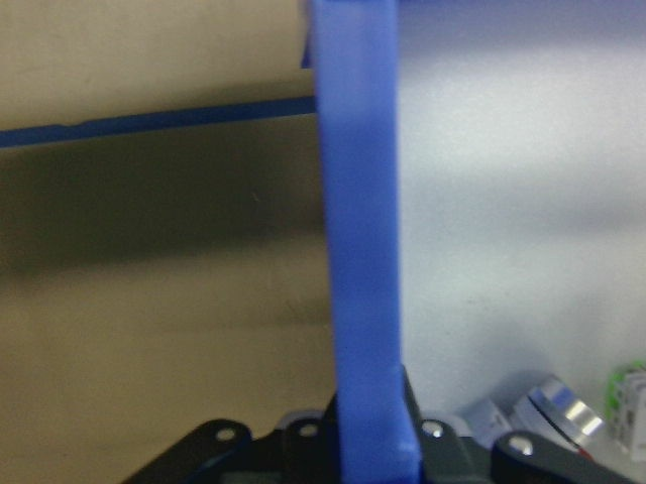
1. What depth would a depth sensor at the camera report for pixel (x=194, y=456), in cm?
10.2 cm.
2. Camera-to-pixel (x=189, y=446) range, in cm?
10.5 cm.
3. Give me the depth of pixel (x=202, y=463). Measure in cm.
10.2 cm.
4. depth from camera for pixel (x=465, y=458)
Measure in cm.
10.1 cm.
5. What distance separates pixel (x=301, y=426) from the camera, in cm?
11.4 cm.
